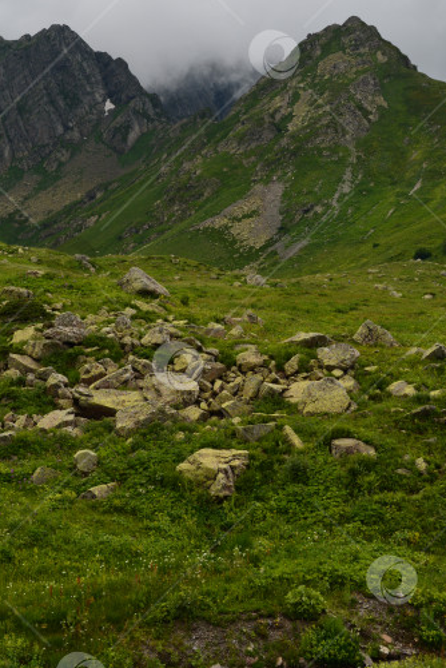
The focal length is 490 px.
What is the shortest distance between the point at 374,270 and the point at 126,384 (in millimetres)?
65964

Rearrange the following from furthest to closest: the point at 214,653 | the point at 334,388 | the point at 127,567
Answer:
1. the point at 334,388
2. the point at 127,567
3. the point at 214,653

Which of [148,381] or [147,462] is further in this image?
[148,381]

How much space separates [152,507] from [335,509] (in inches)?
182

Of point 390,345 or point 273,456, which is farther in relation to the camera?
point 390,345

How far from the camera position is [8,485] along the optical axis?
14105 millimetres

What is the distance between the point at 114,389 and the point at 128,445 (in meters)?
3.60

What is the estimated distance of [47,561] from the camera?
11.2 m

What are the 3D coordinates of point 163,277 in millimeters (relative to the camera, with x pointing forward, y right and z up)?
(55581, -6635, 6476)

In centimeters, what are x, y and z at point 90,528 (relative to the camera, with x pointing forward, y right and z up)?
(1238, -310, -454)

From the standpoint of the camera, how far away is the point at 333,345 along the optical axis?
21.3 meters

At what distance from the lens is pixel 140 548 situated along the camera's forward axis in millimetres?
11716

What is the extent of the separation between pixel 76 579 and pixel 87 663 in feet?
6.59

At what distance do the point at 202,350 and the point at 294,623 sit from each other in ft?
41.0

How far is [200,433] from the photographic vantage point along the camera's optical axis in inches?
623

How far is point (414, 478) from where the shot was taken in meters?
13.2

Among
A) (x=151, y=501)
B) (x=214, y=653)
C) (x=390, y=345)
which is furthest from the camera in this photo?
(x=390, y=345)

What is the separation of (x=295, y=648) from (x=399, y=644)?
6.36 ft

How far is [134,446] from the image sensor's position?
15416 millimetres

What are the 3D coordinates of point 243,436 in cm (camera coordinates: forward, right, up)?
(1544, 66, -309)

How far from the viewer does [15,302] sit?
2544cm

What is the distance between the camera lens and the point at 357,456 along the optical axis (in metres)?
13.8
